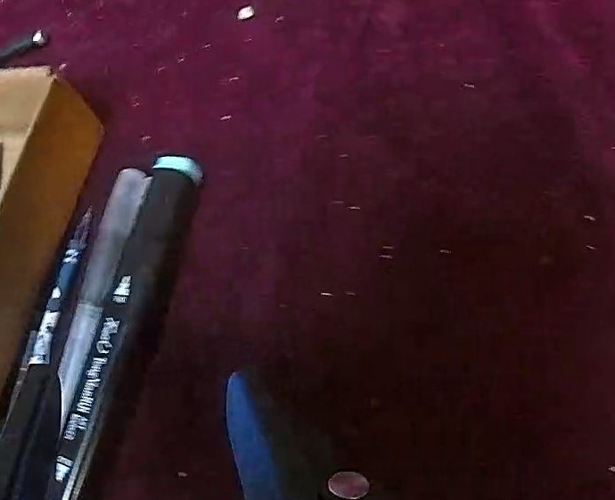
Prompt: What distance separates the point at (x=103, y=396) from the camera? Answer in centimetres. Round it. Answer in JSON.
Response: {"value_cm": 14}

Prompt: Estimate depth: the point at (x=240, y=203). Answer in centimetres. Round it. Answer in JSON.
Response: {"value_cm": 17}

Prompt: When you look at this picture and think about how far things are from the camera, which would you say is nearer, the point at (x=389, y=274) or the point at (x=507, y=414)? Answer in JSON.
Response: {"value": "point at (x=507, y=414)"}

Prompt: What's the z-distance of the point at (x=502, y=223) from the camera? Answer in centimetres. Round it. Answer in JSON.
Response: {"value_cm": 15}

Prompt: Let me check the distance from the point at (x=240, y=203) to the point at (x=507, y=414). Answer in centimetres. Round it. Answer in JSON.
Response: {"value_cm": 10}

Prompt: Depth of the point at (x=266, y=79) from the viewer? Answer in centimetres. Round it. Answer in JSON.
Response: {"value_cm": 18}

